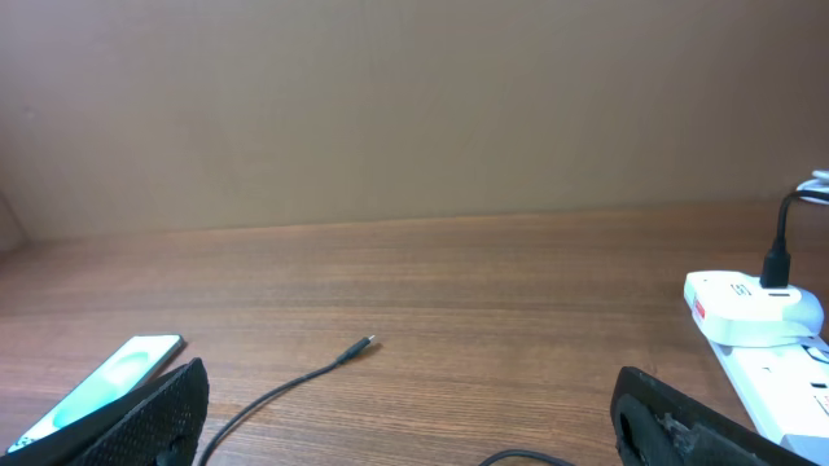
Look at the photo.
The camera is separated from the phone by 42.4 centimetres.
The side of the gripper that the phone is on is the left.
